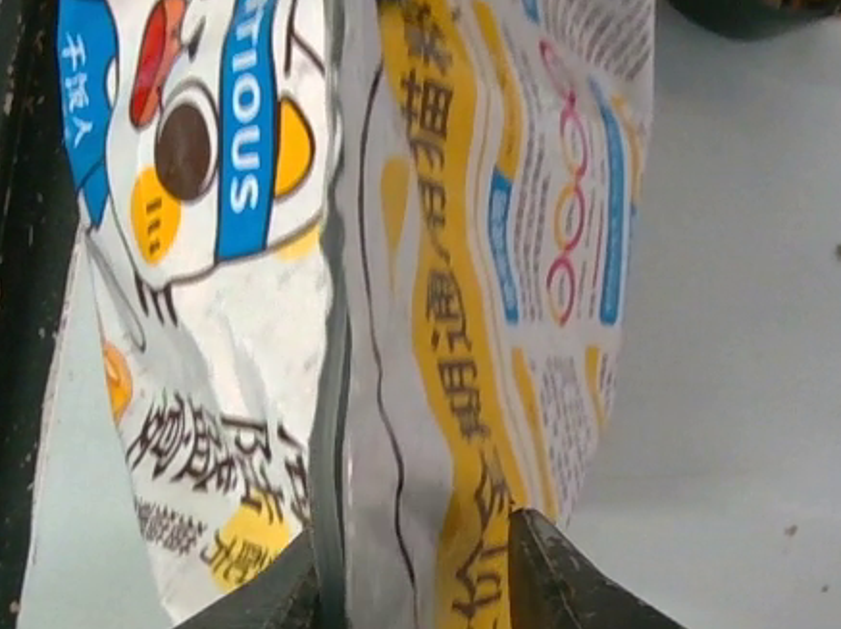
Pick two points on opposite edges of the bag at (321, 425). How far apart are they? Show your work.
Physical size: about 13.8 cm
Edge pixels: (118, 425), (603, 425)
Size in the image = 603 - 118 = 485 px
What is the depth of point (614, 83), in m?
0.259
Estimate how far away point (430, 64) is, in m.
0.159
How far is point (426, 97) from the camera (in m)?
0.158
